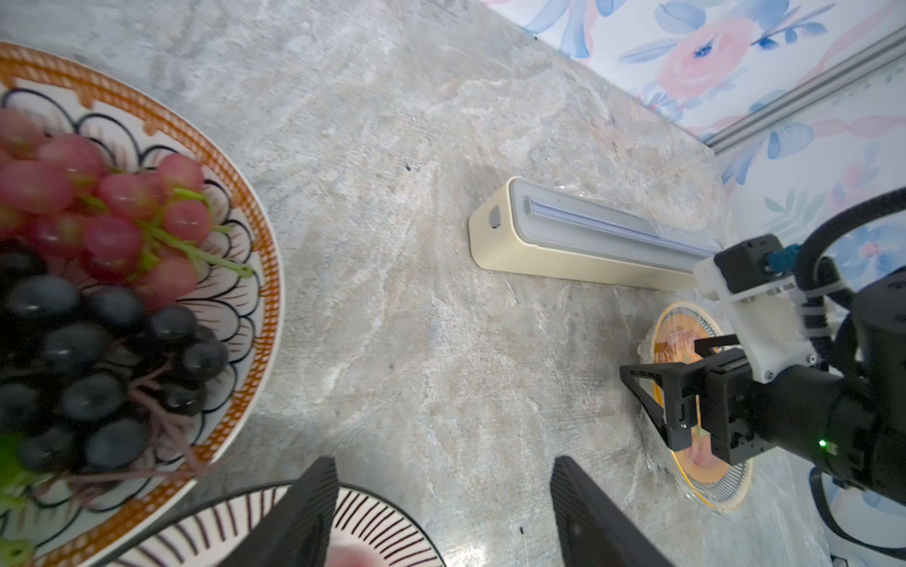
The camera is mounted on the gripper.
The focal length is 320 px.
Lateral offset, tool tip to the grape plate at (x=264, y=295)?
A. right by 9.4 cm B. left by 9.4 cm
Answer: B. left by 9.4 cm
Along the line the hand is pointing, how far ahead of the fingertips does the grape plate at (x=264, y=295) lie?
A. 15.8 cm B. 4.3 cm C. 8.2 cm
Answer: C. 8.2 cm
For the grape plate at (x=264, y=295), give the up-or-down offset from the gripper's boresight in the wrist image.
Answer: Up by 1.1 cm
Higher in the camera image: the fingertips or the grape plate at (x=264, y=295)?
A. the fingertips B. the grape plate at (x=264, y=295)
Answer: B. the grape plate at (x=264, y=295)
